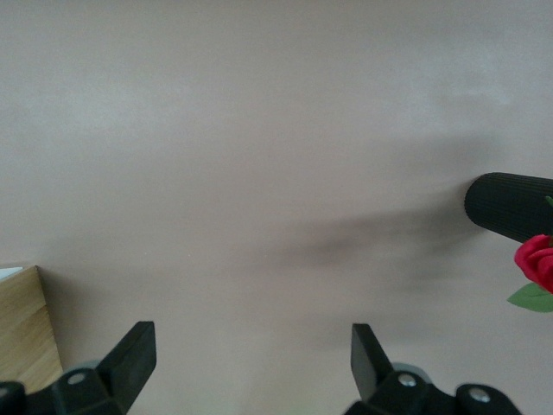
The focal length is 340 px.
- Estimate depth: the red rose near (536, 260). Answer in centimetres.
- 25.7cm.
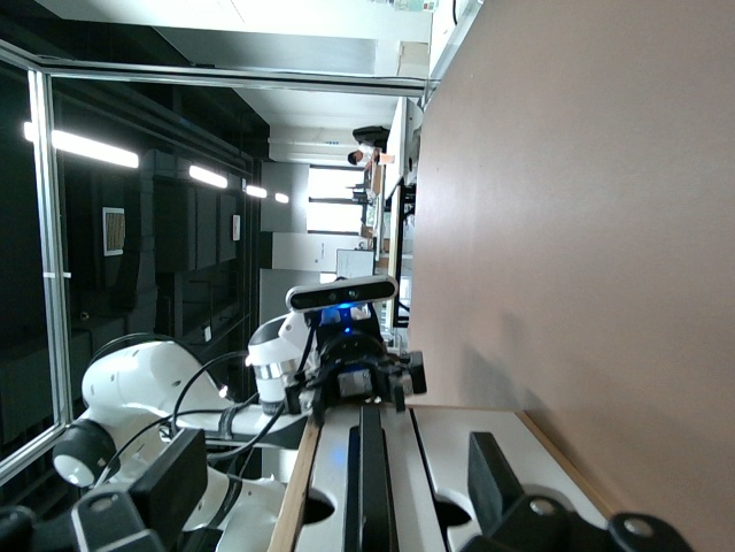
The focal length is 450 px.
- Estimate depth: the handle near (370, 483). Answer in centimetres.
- 22.2cm.
